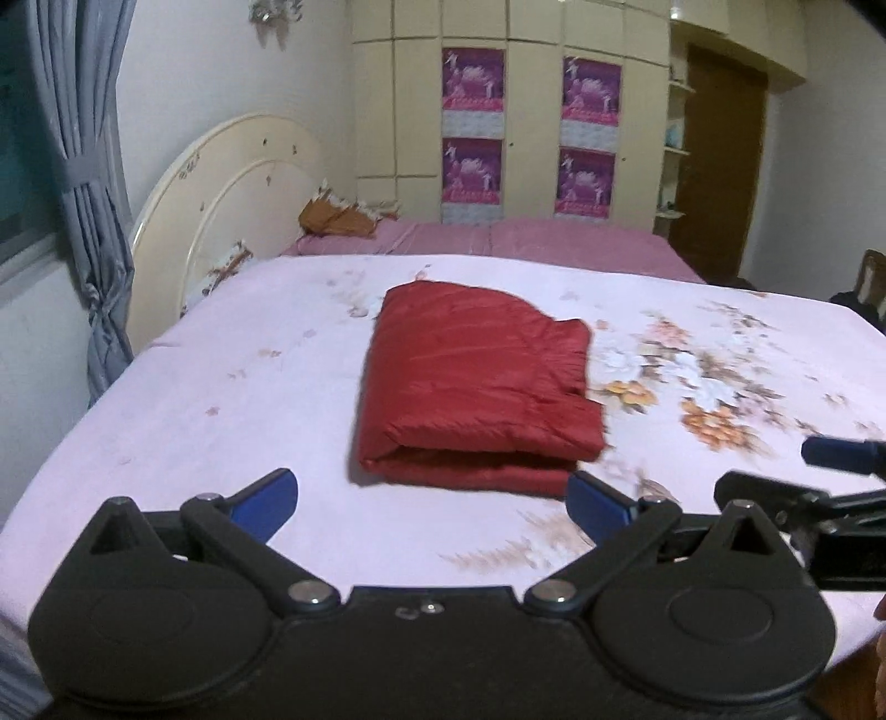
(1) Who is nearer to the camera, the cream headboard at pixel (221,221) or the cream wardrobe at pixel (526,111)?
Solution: the cream headboard
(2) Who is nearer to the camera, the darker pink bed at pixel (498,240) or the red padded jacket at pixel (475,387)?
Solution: the red padded jacket
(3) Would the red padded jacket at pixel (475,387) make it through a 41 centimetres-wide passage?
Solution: yes
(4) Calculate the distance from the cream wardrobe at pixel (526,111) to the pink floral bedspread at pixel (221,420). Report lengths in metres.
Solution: 2.510 metres
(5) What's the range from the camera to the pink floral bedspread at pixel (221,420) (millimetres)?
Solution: 420 millimetres
